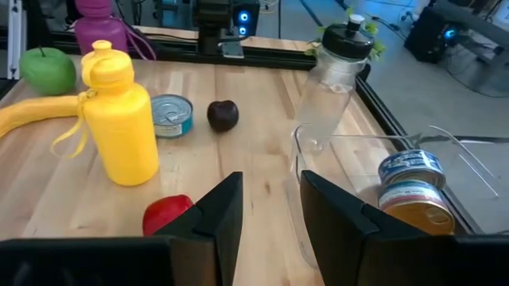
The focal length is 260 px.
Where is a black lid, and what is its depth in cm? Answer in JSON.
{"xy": [348, 42], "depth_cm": 32.9}
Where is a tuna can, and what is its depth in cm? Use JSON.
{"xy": [172, 107], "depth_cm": 44.8}
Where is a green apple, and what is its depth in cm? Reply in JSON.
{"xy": [46, 66], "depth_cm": 43.6}
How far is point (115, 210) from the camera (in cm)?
33.6
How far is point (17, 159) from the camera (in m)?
0.367
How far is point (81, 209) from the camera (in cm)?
33.0
